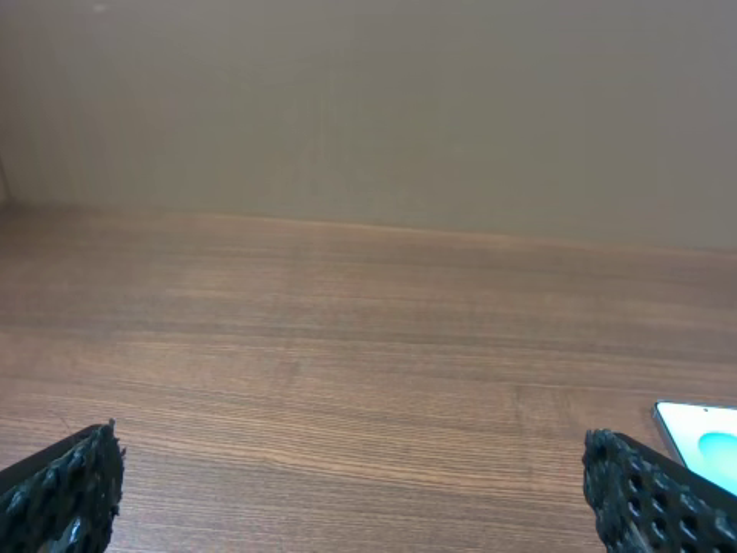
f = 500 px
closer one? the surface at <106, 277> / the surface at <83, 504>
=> surface at <83, 504>
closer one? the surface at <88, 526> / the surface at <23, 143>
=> surface at <88, 526>
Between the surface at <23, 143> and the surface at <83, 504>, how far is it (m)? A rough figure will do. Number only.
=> 0.72
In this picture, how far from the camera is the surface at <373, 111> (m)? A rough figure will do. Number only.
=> 0.57
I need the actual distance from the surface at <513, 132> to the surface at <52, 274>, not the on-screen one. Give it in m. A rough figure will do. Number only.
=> 0.52
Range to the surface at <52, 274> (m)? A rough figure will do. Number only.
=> 0.51
